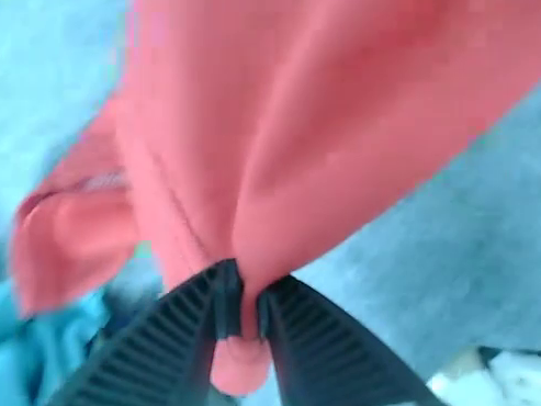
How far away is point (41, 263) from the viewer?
218mm

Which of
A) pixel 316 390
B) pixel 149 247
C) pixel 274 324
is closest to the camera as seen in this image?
pixel 316 390

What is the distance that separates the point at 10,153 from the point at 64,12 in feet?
0.230

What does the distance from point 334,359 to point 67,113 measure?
0.179 metres

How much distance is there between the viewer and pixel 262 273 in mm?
128

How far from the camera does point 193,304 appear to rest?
0.110 meters

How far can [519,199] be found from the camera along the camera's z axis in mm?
205

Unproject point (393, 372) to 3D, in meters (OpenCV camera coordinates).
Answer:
(0.022, 0.030, 0.089)

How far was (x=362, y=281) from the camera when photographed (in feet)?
0.735

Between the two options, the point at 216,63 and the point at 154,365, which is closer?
the point at 154,365

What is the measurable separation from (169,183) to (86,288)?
0.252ft

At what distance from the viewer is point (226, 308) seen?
0.389 ft

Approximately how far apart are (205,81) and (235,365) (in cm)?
10.3

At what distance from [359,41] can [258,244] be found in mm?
81

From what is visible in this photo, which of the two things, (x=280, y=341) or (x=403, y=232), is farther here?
(x=403, y=232)

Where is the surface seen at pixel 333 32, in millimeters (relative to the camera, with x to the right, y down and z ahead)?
(21, -58, 167)

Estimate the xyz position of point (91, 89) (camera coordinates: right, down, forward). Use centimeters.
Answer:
(-7.9, -5.0, 21.8)

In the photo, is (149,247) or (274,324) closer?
(274,324)

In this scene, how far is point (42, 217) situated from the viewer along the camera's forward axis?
0.219 m

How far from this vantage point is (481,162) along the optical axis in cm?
20.3

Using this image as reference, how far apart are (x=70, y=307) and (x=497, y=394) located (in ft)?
0.641

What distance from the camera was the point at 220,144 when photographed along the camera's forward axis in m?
0.182

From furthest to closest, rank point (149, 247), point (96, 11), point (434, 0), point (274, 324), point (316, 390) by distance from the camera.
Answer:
point (149, 247) → point (96, 11) → point (434, 0) → point (274, 324) → point (316, 390)
